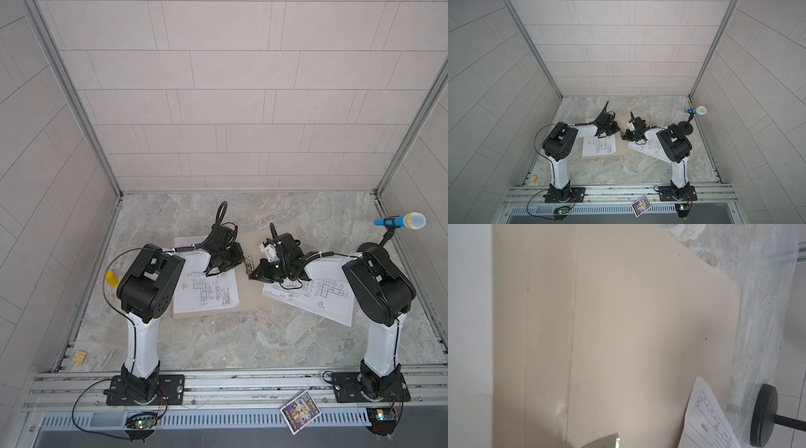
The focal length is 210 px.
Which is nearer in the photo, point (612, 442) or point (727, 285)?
point (612, 442)

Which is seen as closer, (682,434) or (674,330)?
(674,330)

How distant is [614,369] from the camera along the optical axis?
0.109m

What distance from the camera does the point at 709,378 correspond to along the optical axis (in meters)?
0.224

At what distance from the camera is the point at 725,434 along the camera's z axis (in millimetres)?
281

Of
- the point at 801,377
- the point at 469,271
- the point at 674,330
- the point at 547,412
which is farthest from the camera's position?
the point at 801,377

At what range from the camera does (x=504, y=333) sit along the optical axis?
0.065 meters

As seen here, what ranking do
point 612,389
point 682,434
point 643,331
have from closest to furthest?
point 612,389, point 643,331, point 682,434

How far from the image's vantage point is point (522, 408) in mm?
70

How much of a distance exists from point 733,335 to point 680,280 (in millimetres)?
142

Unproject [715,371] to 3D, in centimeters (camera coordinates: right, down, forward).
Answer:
(8.5, 3.6, 23.7)

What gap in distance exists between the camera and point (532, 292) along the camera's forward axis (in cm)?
7.3

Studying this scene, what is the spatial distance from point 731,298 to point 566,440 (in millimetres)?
227

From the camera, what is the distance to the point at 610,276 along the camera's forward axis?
10.5cm

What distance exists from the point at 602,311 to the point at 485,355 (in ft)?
0.183

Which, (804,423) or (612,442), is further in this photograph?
(804,423)

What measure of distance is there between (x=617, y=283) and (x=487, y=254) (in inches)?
2.43

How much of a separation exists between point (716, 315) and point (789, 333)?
507mm

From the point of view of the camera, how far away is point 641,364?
12.8 centimetres

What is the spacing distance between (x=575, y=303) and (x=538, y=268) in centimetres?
2.0

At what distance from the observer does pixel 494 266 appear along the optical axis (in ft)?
0.205

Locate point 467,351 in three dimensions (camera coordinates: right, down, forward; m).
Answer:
(-0.048, 0.004, 0.055)

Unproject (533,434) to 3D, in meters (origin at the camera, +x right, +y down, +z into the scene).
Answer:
(-0.036, 0.036, 0.073)
